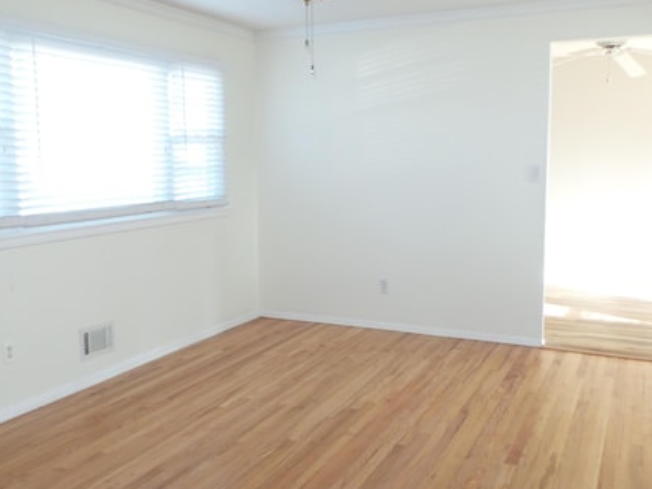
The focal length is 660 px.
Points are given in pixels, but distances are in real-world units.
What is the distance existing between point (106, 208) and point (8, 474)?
5.96ft

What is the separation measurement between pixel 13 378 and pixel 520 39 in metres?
4.14

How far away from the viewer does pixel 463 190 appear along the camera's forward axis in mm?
5214

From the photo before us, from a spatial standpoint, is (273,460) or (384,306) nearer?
(273,460)

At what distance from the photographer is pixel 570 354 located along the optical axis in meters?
4.87

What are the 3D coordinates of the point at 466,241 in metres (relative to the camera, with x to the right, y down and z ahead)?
(1.12, -0.03, 5.24)

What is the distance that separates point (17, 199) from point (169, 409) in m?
1.49

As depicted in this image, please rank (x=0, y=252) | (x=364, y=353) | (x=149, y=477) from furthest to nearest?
(x=364, y=353) → (x=0, y=252) → (x=149, y=477)

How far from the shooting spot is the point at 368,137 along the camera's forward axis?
5524 mm

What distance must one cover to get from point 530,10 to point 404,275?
226cm

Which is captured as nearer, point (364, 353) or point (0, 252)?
point (0, 252)

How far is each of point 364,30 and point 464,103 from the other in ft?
3.45

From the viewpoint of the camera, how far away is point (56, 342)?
3.98 meters

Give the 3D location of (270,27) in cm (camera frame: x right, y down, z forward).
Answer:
(-47, -187, 561)

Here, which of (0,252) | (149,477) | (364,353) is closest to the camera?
(149,477)

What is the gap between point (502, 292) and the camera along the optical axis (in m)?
5.17

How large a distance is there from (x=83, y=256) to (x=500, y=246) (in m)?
3.07

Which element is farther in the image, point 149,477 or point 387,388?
point 387,388

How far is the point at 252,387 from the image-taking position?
4.20m

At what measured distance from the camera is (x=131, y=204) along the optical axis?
4.53 meters

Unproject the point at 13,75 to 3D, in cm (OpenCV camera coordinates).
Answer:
(-174, -94, 361)

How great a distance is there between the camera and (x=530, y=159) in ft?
16.3

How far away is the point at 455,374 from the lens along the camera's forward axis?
4.44m
